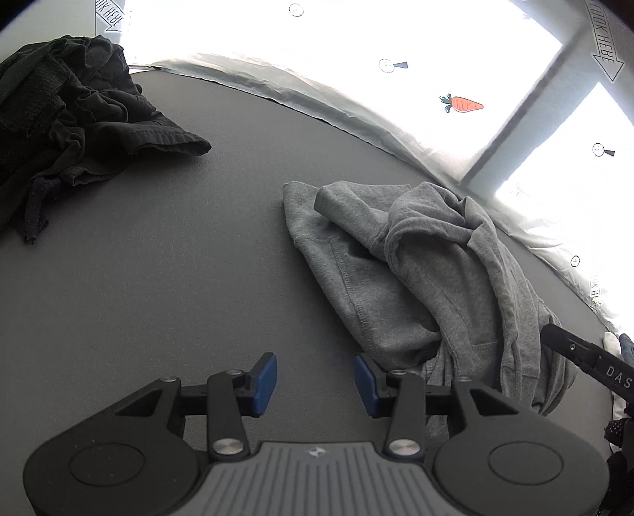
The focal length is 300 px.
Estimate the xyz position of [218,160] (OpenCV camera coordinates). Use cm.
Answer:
(-12.3, -12.6, 35.2)

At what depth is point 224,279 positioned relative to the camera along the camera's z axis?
0.261 metres

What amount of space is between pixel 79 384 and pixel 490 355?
1.059ft

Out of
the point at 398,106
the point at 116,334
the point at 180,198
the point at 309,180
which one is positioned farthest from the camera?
the point at 398,106

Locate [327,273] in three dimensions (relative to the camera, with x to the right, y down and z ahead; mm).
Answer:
(9, 13, 258)

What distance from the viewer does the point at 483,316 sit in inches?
8.05

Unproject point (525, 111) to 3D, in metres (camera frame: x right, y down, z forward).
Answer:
(0.329, -0.246, 0.350)

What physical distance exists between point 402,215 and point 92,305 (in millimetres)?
281

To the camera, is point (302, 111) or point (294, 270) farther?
point (302, 111)

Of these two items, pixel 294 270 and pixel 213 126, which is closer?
pixel 294 270

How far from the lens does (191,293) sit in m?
0.243

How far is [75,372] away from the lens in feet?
0.551

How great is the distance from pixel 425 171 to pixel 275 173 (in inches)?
10.87

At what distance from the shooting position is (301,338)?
251 mm

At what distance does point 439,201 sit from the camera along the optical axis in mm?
275

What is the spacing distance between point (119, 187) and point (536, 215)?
0.683 metres

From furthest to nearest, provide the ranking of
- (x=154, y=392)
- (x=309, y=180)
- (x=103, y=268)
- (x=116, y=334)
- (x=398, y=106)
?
(x=398, y=106) > (x=309, y=180) > (x=103, y=268) > (x=116, y=334) > (x=154, y=392)

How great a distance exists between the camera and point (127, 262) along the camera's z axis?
0.238 m

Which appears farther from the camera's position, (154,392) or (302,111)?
(302,111)

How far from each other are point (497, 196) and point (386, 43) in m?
0.339

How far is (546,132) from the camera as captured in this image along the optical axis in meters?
0.354

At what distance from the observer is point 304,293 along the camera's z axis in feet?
0.913

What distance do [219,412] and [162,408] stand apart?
0.057ft
